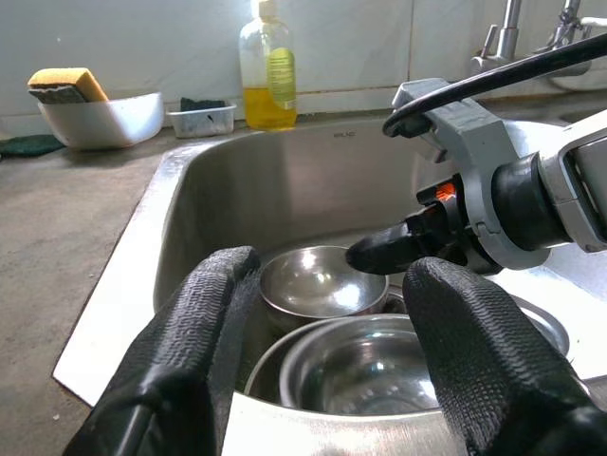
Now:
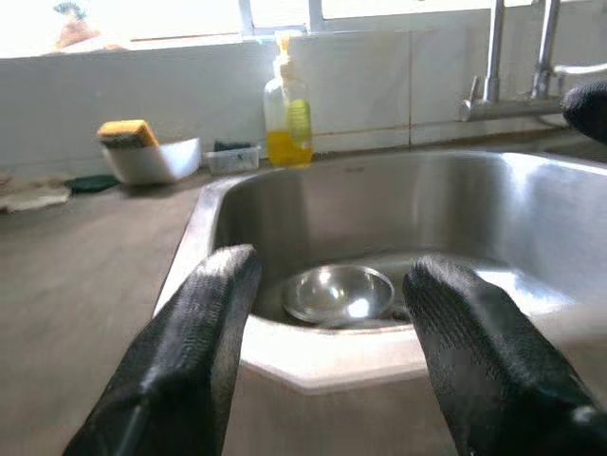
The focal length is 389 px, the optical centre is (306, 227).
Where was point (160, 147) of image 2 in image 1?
[110, 103]
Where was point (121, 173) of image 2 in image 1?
[63, 134]
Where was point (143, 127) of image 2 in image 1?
[86, 77]
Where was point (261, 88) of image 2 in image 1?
[236, 33]
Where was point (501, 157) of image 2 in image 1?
[513, 124]
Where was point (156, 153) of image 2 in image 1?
[105, 110]
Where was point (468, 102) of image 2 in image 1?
[479, 58]
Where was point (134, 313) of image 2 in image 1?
[25, 359]
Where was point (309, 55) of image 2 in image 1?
out of view
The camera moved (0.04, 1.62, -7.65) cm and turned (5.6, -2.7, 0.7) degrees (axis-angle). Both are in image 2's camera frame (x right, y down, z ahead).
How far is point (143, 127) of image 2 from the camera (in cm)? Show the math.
Match in image 1: (86, 77)
Lens distortion: small
Corrected for the turn = (86, 77) rotated by (-5.6, 2.7, -0.7) degrees = (114, 125)
Shift in x = 114 − 143 = -29 px
Pixels from centre = 114 − 306 = -192 px
Depth = (focal length × move right − pixels from centre × move ahead) ÷ shift = (389 × 0.04 − (-192) × (-7.65)) ÷ (-29) = (15.56 − 1468.8) ÷ (-29) = -1453.24 ÷ (-29) = 50.1 cm
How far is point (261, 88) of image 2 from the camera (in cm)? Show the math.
Match in image 1: (236, 33)
Lens distortion: small
Corrected for the turn = (236, 33) rotated by (-5.6, 2.7, -0.7) degrees = (255, 80)
Shift in y = 80 − 88 = -8 px, too small to triangulate
Depth by eye ≈ 62.4 cm
